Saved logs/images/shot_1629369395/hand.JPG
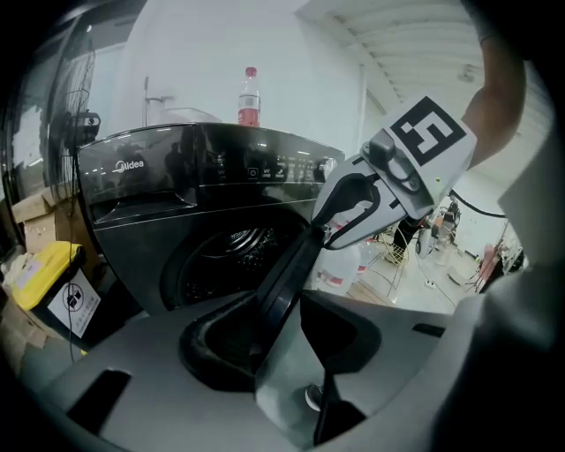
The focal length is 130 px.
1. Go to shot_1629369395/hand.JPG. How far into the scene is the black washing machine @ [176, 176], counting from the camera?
Approximately 160 millimeters.
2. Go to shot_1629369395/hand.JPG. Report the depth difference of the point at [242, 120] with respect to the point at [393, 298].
Approximately -785 millimeters.
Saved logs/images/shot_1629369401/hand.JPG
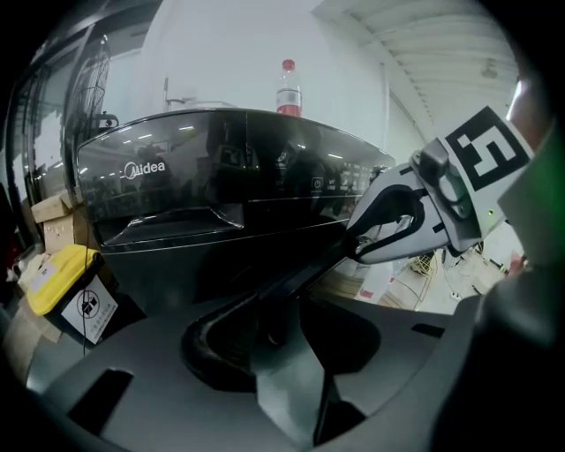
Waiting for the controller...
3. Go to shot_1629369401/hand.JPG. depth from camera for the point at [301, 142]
Approximately 137 millimeters.
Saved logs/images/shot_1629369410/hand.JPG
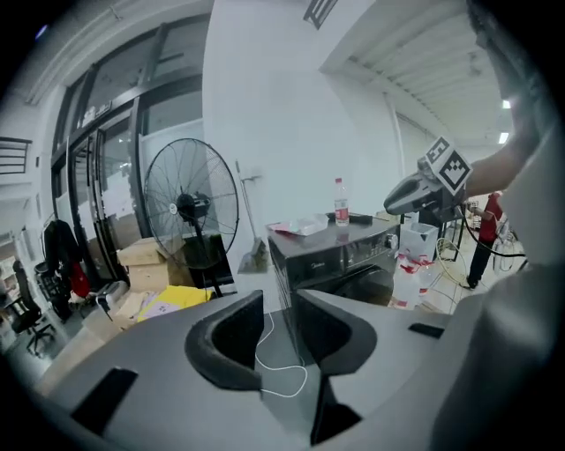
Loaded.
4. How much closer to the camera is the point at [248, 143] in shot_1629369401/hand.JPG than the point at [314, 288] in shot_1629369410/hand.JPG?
333 millimeters.
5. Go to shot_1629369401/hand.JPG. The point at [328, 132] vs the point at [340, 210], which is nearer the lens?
The point at [328, 132].
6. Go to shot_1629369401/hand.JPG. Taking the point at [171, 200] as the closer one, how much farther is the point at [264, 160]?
Approximately 27 millimeters.
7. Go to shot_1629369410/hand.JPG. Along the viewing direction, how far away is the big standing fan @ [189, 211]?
Approximately 710 millimeters.
